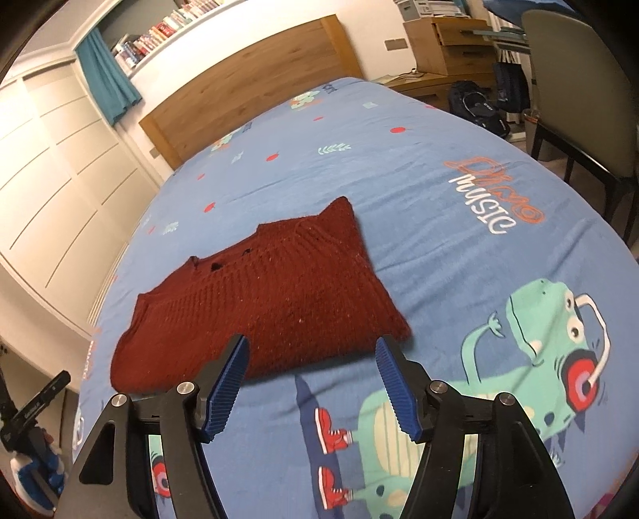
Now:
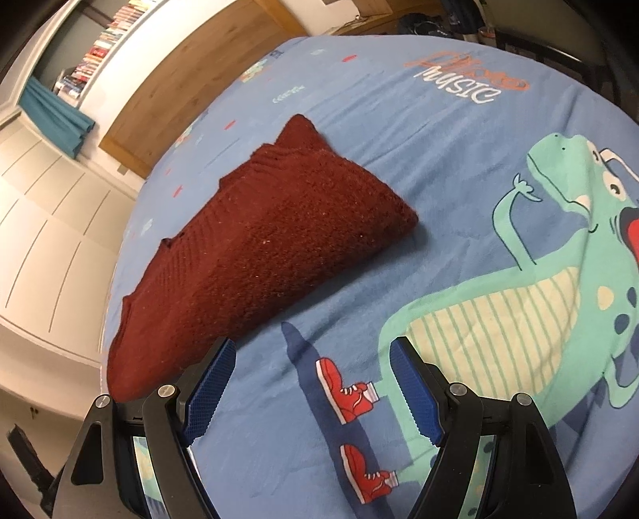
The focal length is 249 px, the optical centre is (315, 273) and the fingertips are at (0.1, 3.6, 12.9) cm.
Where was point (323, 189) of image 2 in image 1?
[352, 295]
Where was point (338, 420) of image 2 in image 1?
[322, 450]
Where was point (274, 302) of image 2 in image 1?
[297, 363]
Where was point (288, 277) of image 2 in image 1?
[312, 351]
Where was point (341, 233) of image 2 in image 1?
[356, 335]
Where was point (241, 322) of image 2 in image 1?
[266, 369]
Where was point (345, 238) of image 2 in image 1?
[358, 339]
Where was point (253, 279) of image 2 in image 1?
[285, 344]
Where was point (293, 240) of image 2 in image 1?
[322, 327]
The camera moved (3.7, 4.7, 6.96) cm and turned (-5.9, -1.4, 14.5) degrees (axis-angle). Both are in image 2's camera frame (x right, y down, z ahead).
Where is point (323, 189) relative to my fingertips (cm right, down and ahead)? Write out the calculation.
In image 1: (352, 295)
Lens distortion: small
Without the rotation = (352, 295) rotated by (5.9, 1.4, -14.5) degrees = (359, 259)
Disparity in y = 259 - 189 = 70 px
Pixels from centre = 259 - 273 = -14 px
Depth = (focal length × move down - pixels from centre × move ahead) / disparity = (249 × 4.7 - (-14) × 6.96) / 70 = (1170.3 - (-97.44)) / 70 = 1267.74 / 70 = 18.1 cm
Right of the camera ≈ 0.6 cm
Down from the camera ≈ -6.4 cm
Offset = (right, down, depth) - fingertips = (0.6, -6.4, 18.1) - (0.1, 3.6, 12.9) = (0.5, -10.0, 5.2) cm
Would closing now pinch that exact spot? no
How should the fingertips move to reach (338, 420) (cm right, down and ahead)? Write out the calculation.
In image 1: (322, 450)
Lens distortion: too large to triangulate
Estimated depth ≈ 14.2 cm
Right of the camera ≈ 1.5 cm
Down from the camera ≈ 9.6 cm
Offset = (right, down, depth) - fingertips = (1.5, 9.6, 14.2) - (0.1, 3.6, 12.9) = (1.4, 6.0, 1.3) cm
Would closing now pinch that exact spot? no
